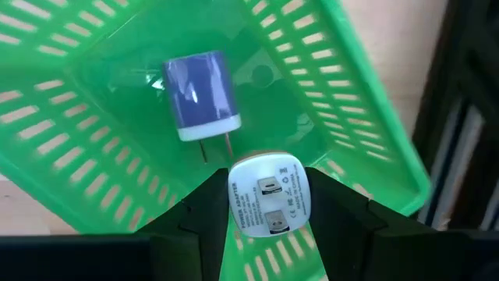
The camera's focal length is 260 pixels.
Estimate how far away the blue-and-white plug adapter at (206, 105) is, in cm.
11.3
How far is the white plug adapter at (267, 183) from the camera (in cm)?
10.0
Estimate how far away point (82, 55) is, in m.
0.12
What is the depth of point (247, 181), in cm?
9.4
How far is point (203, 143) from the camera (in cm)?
14.3
